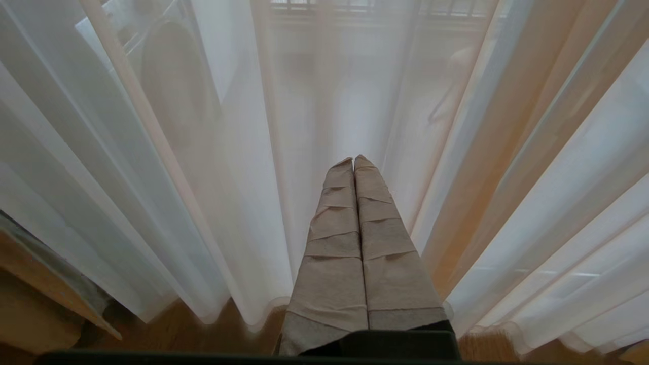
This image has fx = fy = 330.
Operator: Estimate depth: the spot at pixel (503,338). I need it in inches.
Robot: 42.6 inches
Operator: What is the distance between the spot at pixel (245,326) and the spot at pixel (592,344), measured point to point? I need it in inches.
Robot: 43.8 inches
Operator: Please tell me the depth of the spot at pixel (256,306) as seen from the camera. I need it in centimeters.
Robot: 101.5 centimeters
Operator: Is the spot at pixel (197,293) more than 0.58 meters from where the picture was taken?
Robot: Yes
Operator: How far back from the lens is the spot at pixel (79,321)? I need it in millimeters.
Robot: 1120 millimeters
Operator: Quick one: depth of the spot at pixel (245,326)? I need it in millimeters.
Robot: 1092 millimeters
